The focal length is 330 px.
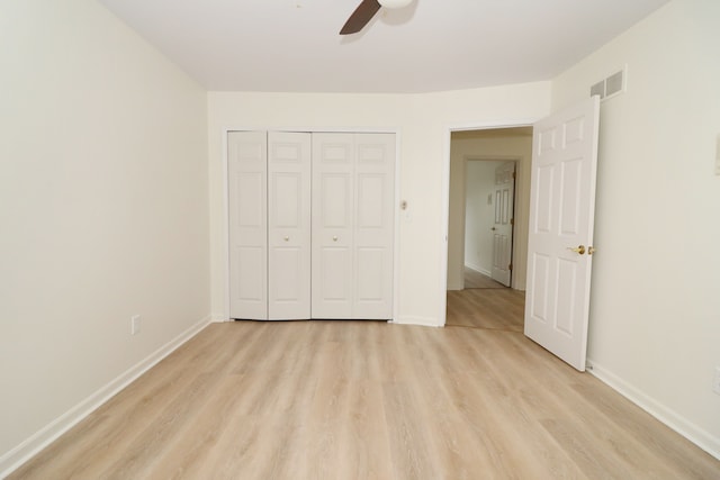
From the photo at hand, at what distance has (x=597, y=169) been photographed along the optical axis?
2551mm

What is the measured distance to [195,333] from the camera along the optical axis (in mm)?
3246

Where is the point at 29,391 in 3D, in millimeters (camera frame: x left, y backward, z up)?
(1633, -1617, -751)

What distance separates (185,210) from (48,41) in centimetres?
156

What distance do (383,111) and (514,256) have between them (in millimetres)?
3465

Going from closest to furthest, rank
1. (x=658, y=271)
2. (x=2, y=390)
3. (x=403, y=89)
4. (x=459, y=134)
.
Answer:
(x=2, y=390), (x=658, y=271), (x=403, y=89), (x=459, y=134)

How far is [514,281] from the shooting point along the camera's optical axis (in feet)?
17.9

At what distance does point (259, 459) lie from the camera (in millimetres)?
1580

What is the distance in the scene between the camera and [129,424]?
1845 mm

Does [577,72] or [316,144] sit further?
[316,144]

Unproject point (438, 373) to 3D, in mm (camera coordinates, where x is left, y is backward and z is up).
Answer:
(-592, -2477, -1014)

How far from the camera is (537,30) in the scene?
227cm

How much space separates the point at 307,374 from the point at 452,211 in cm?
372

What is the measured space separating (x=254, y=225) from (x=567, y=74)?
3.32 meters

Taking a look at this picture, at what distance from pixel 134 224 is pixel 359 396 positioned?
200cm

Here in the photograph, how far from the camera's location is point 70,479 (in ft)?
4.76

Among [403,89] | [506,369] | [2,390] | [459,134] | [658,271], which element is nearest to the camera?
[2,390]

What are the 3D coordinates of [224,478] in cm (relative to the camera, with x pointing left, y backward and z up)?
(60, -146, -106)

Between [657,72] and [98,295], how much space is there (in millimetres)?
3760

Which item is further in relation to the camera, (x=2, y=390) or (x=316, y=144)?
(x=316, y=144)

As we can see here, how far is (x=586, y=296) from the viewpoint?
8.04ft

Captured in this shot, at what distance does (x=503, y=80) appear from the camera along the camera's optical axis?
3.11 m

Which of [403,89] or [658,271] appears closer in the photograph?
[658,271]
